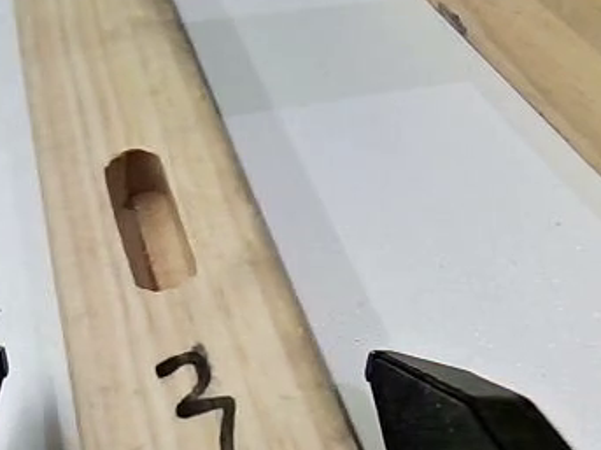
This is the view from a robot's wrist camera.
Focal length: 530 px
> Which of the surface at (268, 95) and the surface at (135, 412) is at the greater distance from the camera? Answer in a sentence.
The more distant is the surface at (268, 95).
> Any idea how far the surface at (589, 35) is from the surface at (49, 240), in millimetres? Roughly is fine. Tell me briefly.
Best guess: 141 millimeters.
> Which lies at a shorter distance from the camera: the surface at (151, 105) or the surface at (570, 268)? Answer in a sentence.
Pretty sure it's the surface at (151, 105).
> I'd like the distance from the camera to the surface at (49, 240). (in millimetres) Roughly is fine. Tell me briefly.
Estimated at 91 millimeters.
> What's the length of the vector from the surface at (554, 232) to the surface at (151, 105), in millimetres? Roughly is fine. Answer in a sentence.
My estimate is 100 millimeters.
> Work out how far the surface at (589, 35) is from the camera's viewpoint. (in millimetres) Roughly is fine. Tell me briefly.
Around 158 millimeters.
